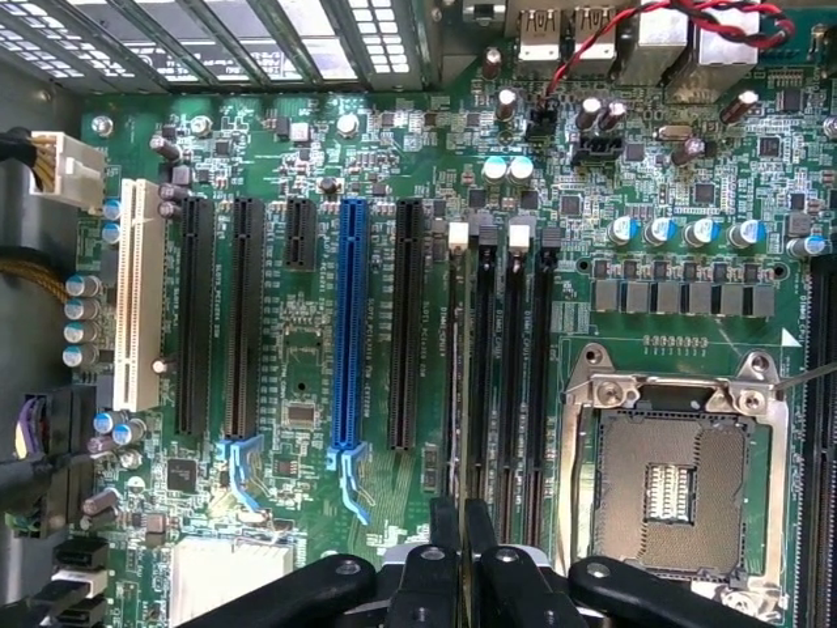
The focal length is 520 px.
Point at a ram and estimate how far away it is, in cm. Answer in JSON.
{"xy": [457, 380], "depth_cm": 18.8}
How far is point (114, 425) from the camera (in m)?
0.198
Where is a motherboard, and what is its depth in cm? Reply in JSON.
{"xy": [301, 352], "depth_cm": 19.7}
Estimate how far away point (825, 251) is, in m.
0.174
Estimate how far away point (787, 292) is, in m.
0.177
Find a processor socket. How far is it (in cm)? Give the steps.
Location: (674, 492)
Edges: (558, 465), (787, 476)
Size in pixels = √((787 - 558)² + (476 - 465)²) = 229 px
True size ≈ 7.8 cm
Depth = focal length · true size / size in pixels = 520 · 7.8 / 229 = 17.7 cm
